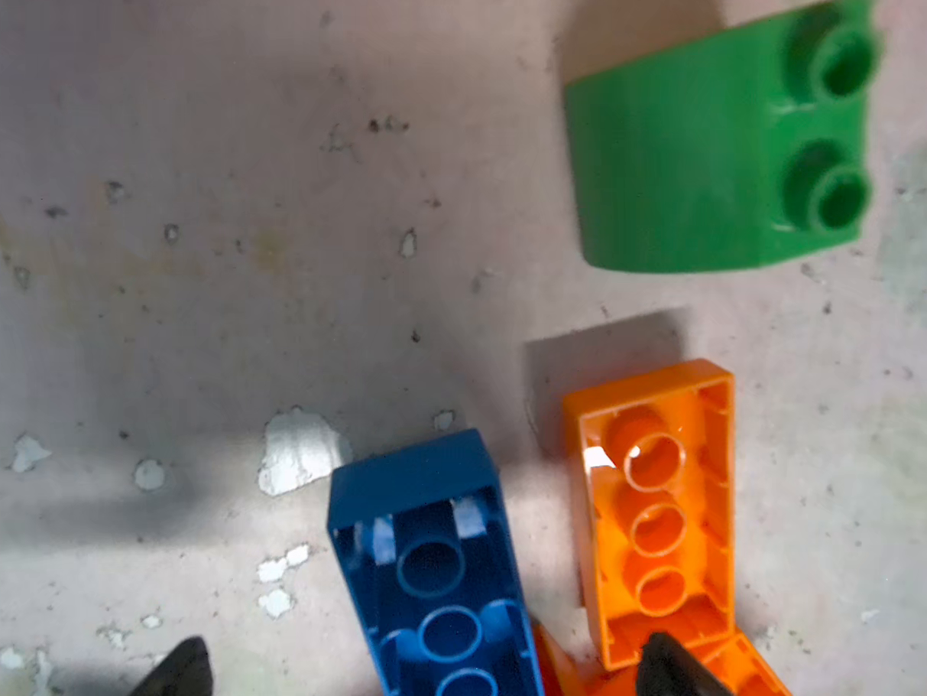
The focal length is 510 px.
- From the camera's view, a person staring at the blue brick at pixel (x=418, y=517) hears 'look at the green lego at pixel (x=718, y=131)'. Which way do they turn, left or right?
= right
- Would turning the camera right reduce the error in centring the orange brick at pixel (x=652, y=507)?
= yes
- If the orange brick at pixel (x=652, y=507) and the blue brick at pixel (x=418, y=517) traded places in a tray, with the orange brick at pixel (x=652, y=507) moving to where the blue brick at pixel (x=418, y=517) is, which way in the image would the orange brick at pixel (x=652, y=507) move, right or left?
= left
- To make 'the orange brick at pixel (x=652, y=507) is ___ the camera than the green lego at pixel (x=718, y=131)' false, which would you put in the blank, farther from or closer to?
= closer to
